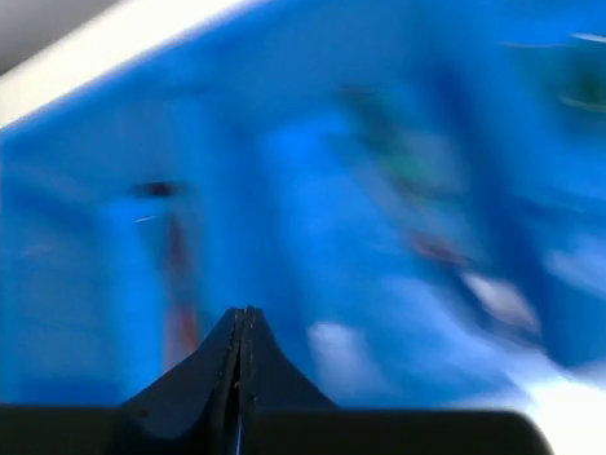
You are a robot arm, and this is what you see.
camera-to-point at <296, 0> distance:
0.29m.
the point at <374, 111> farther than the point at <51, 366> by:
0.05m.
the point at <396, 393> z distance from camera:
0.30m.
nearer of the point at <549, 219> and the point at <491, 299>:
The point at <549, 219>.
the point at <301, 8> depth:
0.30m.
